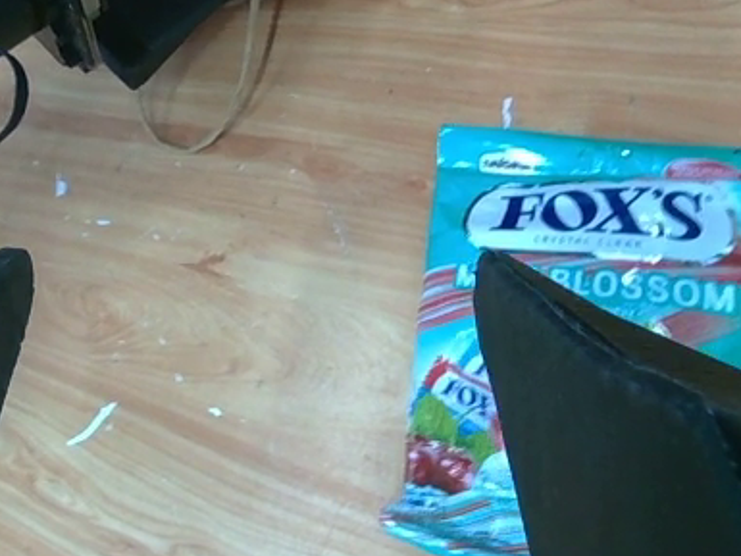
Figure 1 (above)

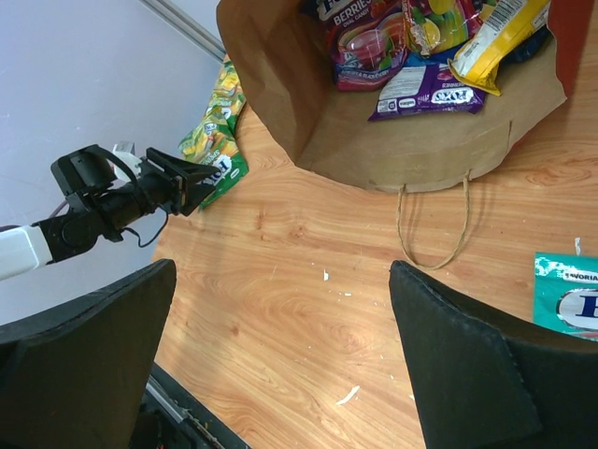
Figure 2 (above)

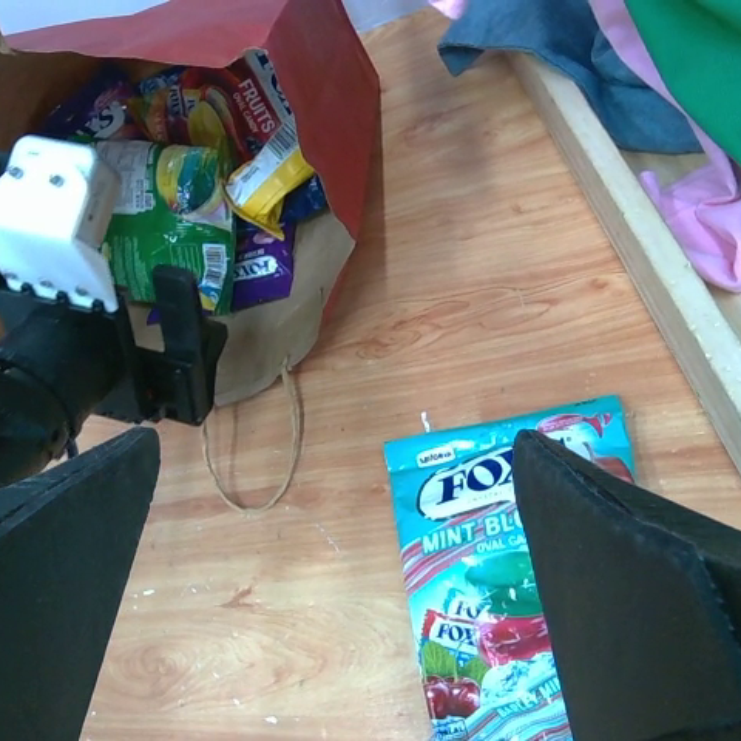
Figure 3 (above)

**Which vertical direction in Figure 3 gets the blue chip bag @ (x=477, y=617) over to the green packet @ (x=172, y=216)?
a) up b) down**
a)

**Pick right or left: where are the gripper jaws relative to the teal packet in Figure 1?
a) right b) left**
b)

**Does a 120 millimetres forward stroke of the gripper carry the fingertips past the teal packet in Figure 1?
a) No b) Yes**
b)

